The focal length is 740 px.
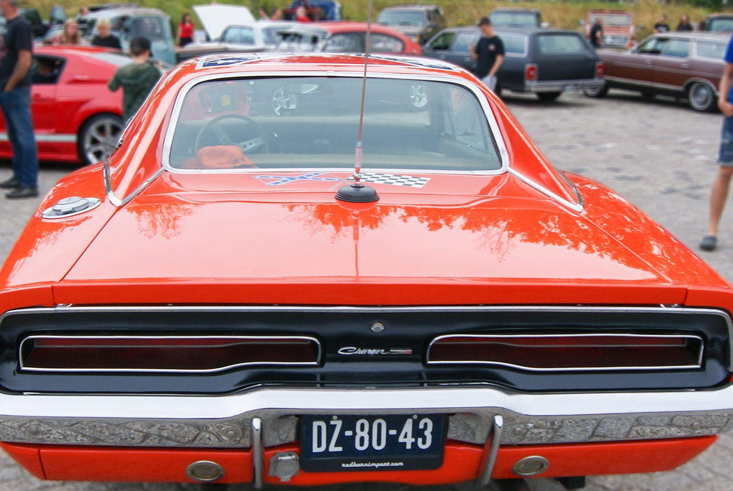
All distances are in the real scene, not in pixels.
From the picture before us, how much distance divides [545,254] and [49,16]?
90.7 ft

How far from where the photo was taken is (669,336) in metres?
2.16

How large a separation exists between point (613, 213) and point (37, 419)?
6.81 feet

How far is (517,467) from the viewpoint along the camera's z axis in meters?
2.14

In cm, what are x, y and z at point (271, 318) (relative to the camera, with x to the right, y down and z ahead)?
(-26, 20, 201)

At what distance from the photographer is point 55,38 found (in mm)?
16286

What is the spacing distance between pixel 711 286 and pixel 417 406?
0.93 meters

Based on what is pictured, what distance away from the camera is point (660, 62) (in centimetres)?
1558

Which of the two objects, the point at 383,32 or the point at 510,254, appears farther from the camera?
the point at 383,32

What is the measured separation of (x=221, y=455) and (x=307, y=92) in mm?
1709

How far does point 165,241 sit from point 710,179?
8183 millimetres

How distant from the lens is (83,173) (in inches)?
130

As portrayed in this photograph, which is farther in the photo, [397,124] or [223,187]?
[397,124]

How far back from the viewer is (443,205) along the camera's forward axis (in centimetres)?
256

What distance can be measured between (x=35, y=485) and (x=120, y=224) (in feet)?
3.92

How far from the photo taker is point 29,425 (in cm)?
200

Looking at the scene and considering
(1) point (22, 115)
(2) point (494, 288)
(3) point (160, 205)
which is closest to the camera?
(2) point (494, 288)

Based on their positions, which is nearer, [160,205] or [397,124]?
[160,205]

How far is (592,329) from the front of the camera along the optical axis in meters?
2.11

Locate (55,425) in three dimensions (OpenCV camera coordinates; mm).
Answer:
(-841, 487, 1988)

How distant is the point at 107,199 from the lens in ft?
8.63

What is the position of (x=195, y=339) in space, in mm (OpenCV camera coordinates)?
(-475, 261, 2050)

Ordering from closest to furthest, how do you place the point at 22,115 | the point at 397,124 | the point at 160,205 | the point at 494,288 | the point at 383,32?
1. the point at 494,288
2. the point at 160,205
3. the point at 397,124
4. the point at 22,115
5. the point at 383,32
